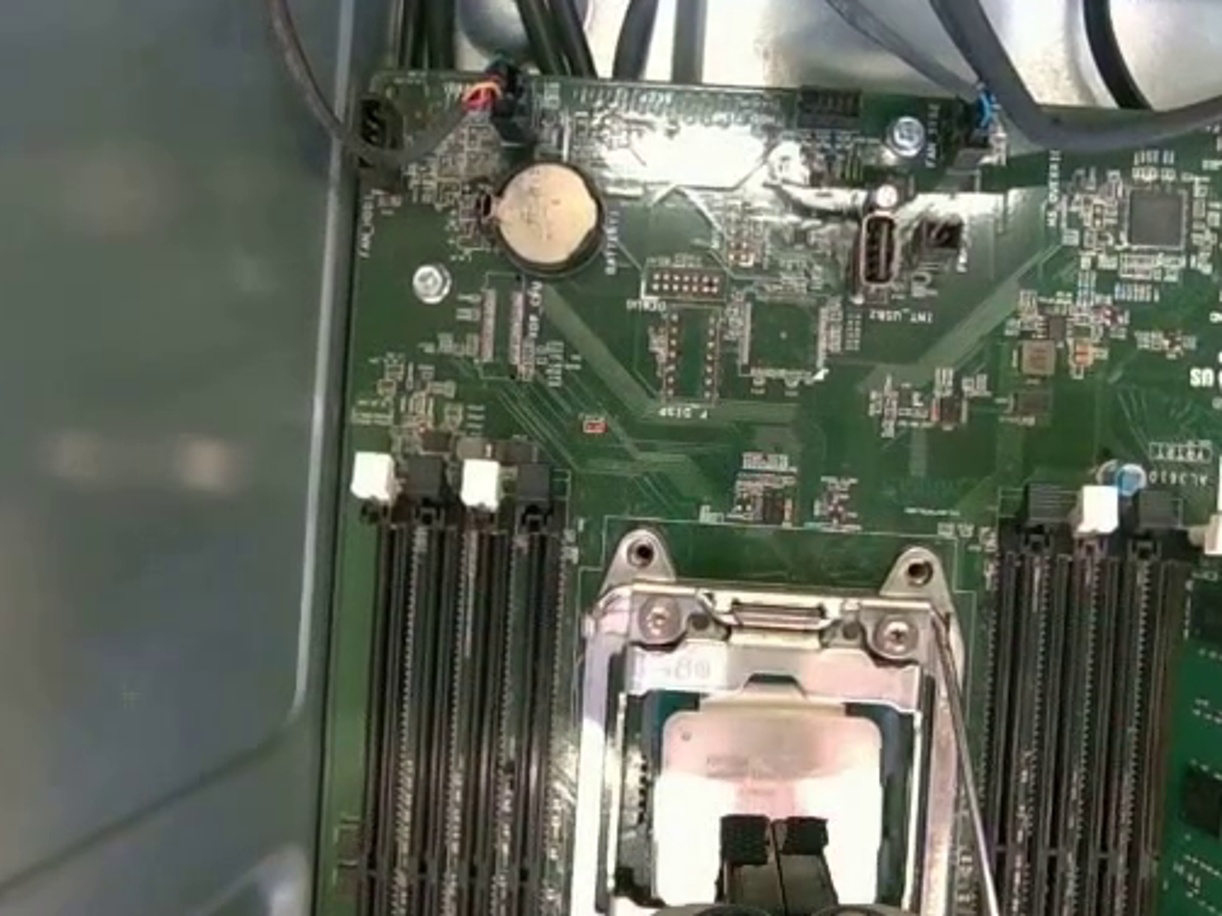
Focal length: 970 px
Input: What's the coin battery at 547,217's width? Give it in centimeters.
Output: 2.2 centimeters.
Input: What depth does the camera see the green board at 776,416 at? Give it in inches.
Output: 7.7 inches.
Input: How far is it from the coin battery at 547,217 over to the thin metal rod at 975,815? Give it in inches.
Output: 5.7 inches.
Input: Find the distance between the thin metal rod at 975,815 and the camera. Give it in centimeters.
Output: 19.2 centimeters.
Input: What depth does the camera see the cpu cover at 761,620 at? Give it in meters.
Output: 0.189 meters.
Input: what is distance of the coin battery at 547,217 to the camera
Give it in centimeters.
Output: 19.0 centimeters.
